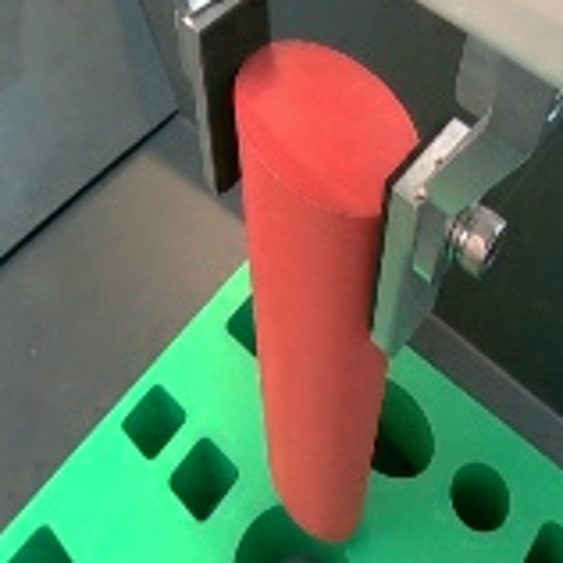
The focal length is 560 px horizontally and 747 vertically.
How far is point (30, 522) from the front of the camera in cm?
26.7

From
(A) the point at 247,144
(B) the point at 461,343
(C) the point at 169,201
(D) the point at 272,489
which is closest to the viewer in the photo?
(A) the point at 247,144

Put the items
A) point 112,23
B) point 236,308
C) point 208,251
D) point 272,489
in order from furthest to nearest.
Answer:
point 112,23
point 208,251
point 236,308
point 272,489

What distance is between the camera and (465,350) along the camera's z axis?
352mm

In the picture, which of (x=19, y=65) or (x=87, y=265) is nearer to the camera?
(x=87, y=265)

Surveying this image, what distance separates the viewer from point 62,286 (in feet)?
1.380

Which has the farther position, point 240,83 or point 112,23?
point 112,23

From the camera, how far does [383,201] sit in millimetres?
122

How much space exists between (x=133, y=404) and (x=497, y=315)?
0.710 ft

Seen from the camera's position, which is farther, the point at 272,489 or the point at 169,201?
the point at 169,201

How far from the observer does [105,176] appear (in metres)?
0.483

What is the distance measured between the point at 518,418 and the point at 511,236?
0.265ft

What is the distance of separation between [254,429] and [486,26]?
0.226m

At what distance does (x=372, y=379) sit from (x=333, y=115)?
0.198 feet

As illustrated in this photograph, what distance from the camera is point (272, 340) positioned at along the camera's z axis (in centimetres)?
15.8

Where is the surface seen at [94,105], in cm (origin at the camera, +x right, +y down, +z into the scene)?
(-15.9, -11.2, 48.4)

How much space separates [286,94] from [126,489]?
0.188m

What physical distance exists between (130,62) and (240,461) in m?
0.331

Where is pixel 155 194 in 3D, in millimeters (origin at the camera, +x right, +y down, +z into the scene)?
(-104, -53, 465)

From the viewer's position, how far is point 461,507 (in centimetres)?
28.3

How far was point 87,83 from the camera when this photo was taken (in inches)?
19.04

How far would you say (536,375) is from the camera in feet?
1.072

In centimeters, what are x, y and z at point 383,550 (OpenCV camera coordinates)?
(4.6, 9.1, 24.3)
